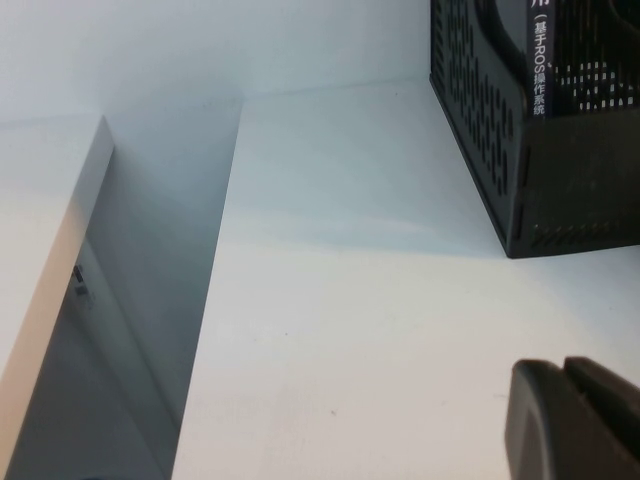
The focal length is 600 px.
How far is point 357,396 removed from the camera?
12.24 inches

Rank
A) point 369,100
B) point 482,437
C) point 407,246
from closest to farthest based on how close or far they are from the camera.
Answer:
point 482,437 → point 407,246 → point 369,100

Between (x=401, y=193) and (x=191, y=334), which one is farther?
(x=191, y=334)

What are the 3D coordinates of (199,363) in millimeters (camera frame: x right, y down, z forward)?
(-65, 65, 338)

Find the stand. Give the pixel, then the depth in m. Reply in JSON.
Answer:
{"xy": [480, 131], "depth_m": 0.424}

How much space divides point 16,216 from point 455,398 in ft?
1.25

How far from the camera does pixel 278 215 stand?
442mm

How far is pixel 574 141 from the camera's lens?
344mm

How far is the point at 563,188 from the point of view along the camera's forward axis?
36.1 centimetres

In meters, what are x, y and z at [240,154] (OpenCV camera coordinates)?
(-0.065, -0.081, 0.519)

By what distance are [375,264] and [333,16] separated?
27.0 centimetres

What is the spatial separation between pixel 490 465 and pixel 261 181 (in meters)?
0.28

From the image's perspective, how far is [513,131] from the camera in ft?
1.16

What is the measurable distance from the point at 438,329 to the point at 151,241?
44.3 cm

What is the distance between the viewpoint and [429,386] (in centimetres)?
31.1

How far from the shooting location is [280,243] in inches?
16.41

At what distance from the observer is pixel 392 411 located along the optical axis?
11.88 inches

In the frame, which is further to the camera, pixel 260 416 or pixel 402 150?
pixel 402 150
